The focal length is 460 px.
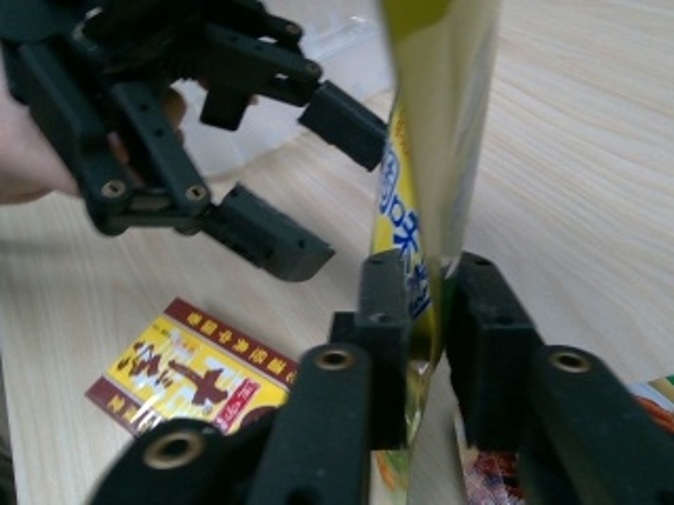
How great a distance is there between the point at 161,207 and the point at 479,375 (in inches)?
4.33

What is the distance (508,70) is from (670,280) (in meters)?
0.21

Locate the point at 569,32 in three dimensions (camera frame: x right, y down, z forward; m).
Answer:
(0.189, -0.179, 0.355)

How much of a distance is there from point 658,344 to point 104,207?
216 millimetres

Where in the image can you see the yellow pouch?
[434,158]

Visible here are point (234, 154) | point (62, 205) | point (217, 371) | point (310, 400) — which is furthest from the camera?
point (62, 205)

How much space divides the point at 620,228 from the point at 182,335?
22.6 cm

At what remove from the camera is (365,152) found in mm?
211

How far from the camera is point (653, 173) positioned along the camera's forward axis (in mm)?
242

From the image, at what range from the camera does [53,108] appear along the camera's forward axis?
14.1cm

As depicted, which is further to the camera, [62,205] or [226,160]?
[62,205]

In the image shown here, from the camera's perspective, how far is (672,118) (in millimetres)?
265

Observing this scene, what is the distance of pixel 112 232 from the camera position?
144mm

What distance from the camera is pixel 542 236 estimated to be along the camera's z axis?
0.23m

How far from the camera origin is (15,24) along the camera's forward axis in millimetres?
144

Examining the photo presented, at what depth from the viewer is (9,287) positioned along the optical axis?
0.32 metres

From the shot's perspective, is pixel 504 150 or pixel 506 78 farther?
pixel 506 78

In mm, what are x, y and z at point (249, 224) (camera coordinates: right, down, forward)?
(-27, -9, 148)
